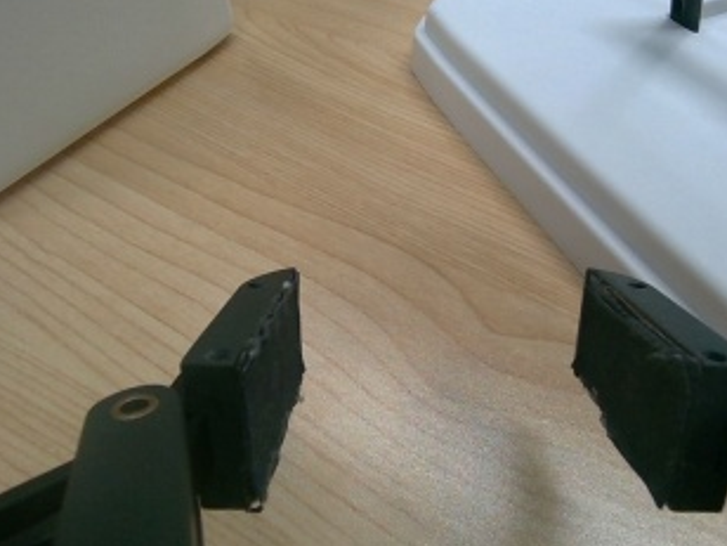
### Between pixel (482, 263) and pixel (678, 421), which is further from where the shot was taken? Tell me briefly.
Looks like pixel (482, 263).

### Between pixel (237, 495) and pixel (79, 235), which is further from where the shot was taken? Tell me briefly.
Looks like pixel (79, 235).

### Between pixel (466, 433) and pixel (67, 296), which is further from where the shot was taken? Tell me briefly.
Looks like pixel (67, 296).

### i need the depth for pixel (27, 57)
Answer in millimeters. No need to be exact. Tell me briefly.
The depth is 175 mm.

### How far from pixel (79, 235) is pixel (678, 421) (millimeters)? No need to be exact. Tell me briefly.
My estimate is 181 mm.

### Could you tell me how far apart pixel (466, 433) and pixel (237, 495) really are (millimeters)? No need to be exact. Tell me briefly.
Around 72 mm.

